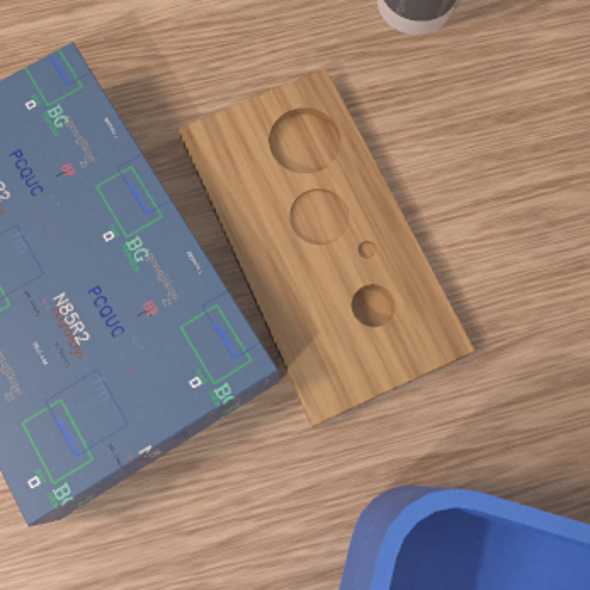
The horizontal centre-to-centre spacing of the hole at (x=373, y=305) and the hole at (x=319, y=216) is 5.9 centimetres.
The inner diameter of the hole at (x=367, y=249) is 1.0 centimetres.
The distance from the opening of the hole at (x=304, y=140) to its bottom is 1.0 centimetres.
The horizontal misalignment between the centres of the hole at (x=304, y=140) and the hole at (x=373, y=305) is 10.5 centimetres.
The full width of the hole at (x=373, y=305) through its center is 2.4 centimetres.
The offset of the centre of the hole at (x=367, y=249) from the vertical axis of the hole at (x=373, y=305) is 3.2 centimetres.
